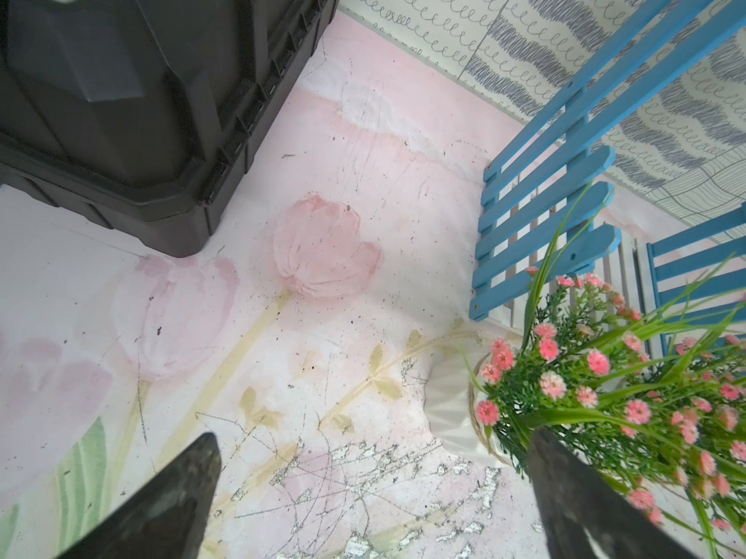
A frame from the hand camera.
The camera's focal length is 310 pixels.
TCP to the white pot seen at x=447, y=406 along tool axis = 12 cm
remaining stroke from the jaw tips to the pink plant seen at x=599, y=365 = 5 cm
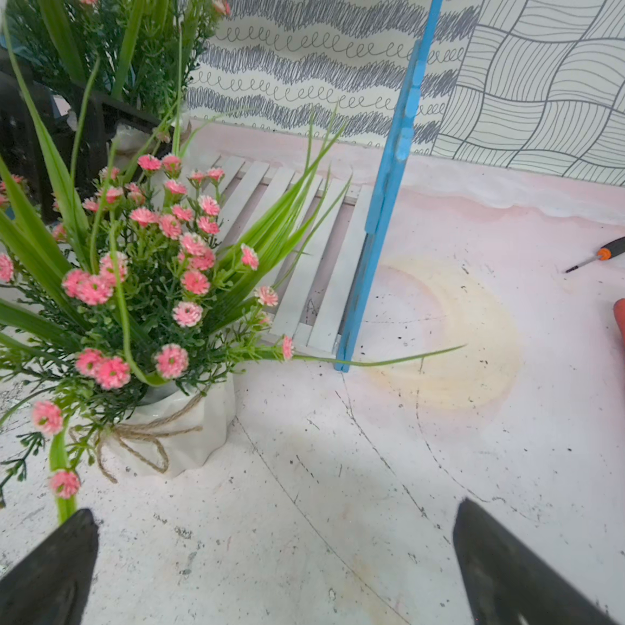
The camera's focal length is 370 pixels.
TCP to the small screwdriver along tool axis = 29 cm
